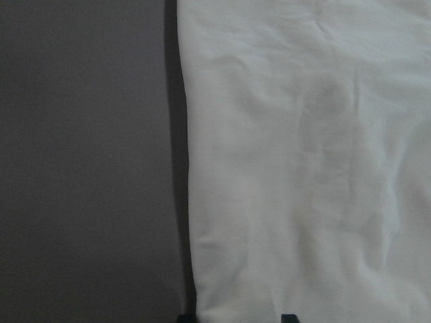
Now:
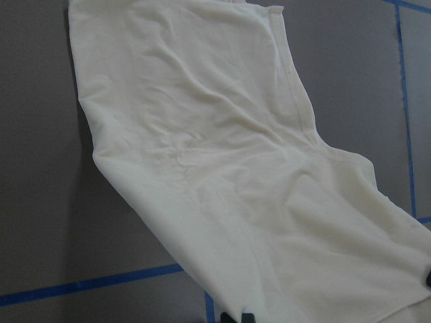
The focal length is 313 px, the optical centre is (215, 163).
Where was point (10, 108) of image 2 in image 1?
[63, 225]
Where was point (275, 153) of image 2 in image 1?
out of view
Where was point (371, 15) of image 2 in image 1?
out of view
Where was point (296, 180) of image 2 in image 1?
out of view
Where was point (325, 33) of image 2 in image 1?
out of view
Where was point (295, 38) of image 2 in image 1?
out of view
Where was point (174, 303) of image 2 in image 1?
out of view
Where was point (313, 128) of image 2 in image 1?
out of view
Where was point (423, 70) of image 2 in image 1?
out of view
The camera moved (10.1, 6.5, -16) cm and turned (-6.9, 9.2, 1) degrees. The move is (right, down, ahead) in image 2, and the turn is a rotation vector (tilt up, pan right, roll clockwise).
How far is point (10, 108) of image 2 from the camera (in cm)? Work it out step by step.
In image 1: (63, 225)
Lens distortion: small
Corrected for the turn = (63, 225) rotated by (6.9, -9.2, -1) degrees = (-1, 194)
Disparity in y = 194 − 108 = 86 px
Pixels from centre = 194 − 163 = 31 px
Depth = (focal length × move down − pixels from centre × move ahead) / disparity = (313 × 6.5 − 31 × (-16)) / 86 = (2034.5 − (-496)) / 86 = 2530.5 / 86 = 29.4 cm
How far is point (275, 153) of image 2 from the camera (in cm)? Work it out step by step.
In image 1: out of view, so can't triangulate
Depth by eye ≈ 39.2 cm
